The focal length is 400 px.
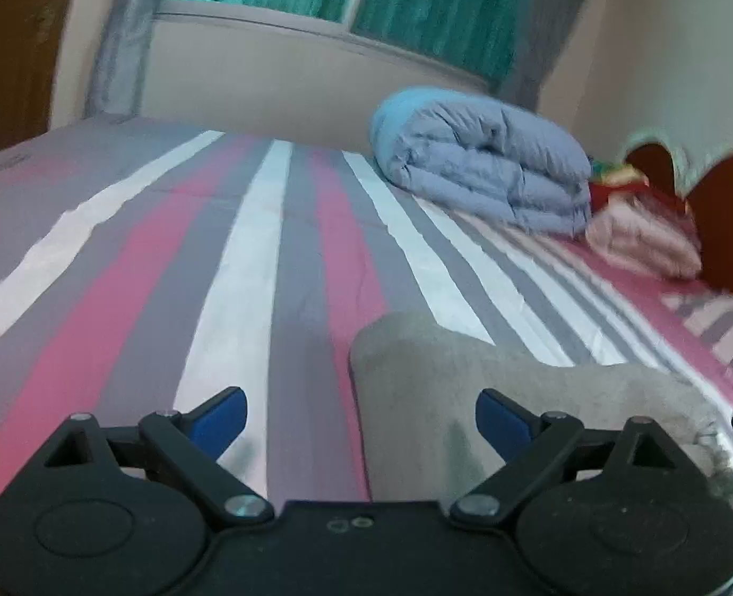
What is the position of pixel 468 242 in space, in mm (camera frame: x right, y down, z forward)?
(156, -85, 590)

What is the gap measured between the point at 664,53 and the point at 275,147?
1608mm

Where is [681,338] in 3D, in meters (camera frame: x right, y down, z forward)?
(0.548, 0.072, 0.528)

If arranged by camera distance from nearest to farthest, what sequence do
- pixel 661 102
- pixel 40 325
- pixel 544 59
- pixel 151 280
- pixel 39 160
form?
pixel 40 325, pixel 151 280, pixel 39 160, pixel 661 102, pixel 544 59

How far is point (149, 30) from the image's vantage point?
3.418ft

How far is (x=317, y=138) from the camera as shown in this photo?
1451 millimetres

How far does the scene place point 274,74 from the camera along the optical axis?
1296 millimetres

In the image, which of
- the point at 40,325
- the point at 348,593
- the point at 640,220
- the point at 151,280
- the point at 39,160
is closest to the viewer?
the point at 348,593

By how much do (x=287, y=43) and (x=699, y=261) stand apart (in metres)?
1.615

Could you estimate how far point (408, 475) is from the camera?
0.162m

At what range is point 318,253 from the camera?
40.5 cm

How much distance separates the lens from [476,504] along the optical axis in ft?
0.199

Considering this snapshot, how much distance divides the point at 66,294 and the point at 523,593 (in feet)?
1.028

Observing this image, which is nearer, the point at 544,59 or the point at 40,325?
the point at 40,325

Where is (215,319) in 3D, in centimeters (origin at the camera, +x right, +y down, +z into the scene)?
(-10.6, 1.5, 26.4)

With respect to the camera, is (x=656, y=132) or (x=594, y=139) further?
(x=594, y=139)

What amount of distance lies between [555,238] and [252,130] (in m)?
1.140

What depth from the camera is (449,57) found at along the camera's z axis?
56.64 inches

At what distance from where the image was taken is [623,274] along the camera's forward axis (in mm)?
785

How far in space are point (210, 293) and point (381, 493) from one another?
200 mm

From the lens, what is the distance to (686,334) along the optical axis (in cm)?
56.2

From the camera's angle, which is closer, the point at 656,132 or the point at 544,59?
the point at 656,132

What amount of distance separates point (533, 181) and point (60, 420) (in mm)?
909
